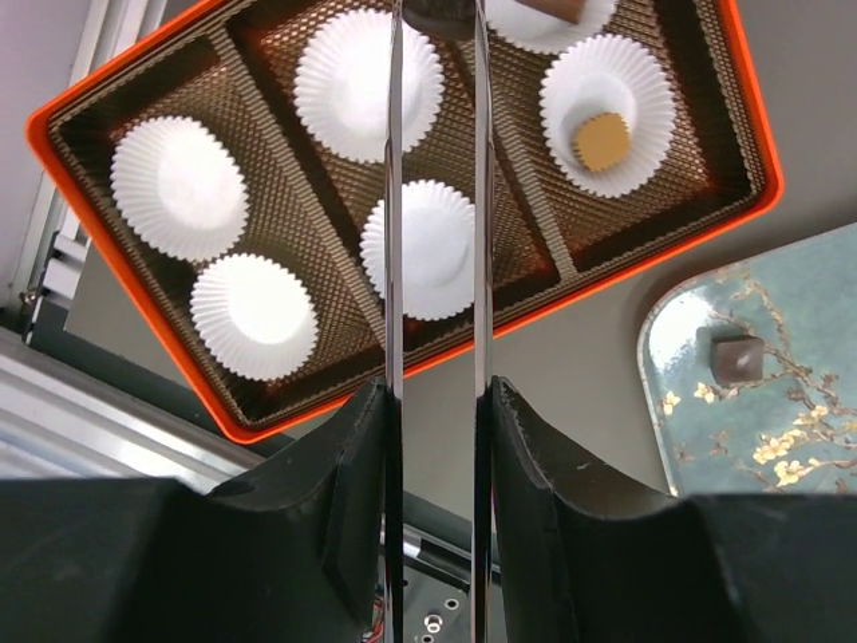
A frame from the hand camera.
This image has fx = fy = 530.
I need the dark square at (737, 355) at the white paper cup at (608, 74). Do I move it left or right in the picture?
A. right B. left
B. left
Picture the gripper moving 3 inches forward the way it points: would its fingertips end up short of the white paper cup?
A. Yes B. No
A. Yes
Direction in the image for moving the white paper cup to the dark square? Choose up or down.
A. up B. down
B. down
